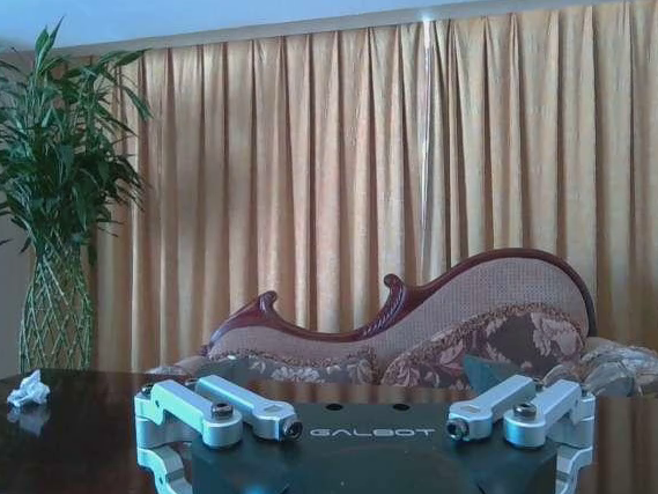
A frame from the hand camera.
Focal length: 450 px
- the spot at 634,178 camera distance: 7.5 ft
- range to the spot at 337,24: 8.3 ft
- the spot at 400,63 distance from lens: 8.2 ft
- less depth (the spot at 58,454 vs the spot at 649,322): the spot at 58,454
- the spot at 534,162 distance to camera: 7.8 ft
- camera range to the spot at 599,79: 7.6 ft
